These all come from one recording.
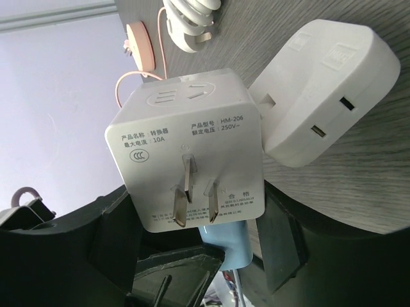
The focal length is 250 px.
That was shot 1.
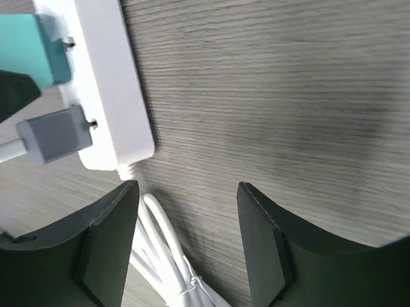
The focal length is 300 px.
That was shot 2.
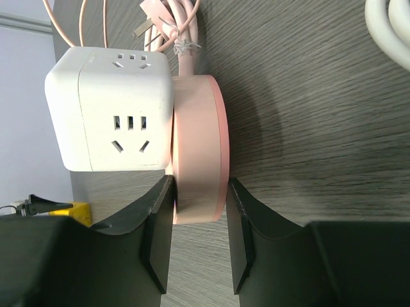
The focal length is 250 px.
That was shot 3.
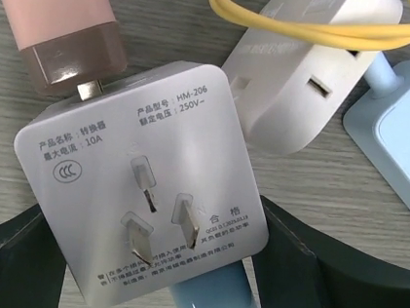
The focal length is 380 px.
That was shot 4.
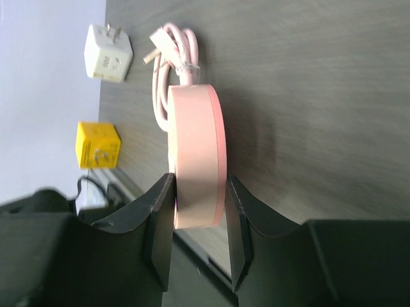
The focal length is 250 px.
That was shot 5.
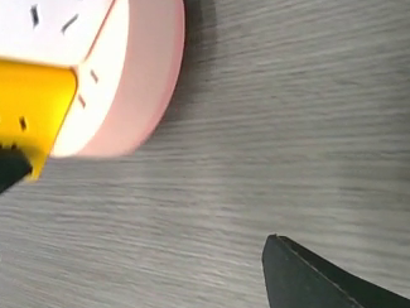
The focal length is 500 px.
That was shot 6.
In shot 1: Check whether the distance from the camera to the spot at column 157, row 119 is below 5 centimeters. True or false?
False
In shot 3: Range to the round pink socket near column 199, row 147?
Its depth is about 12.7 centimeters.
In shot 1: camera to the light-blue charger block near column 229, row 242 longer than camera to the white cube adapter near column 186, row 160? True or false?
True
